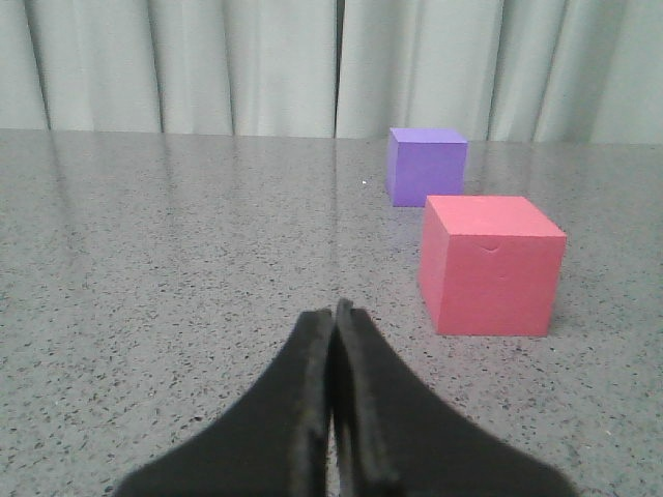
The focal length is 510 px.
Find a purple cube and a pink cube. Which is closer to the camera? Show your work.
Purple cube: at (425, 155), depth: about 44.5 cm
Pink cube: at (491, 249), depth: about 25.8 cm
Depths: 25.8 < 44.5
Closer to the camera: pink cube
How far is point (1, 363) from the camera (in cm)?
24.9
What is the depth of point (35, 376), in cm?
24.1
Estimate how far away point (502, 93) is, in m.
0.691
